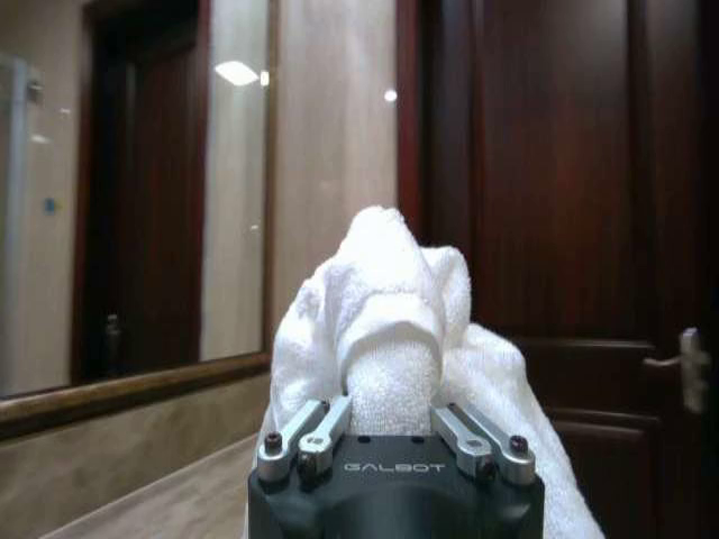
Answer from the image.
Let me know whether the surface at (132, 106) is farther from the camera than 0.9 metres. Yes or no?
Yes
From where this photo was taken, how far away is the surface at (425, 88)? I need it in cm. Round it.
~110 centimetres
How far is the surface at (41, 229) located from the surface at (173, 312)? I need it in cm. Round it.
~82 centimetres
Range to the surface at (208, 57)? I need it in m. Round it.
~1.38 metres
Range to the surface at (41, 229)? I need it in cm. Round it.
~172 centimetres
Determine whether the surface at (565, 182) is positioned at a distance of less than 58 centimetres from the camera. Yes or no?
No
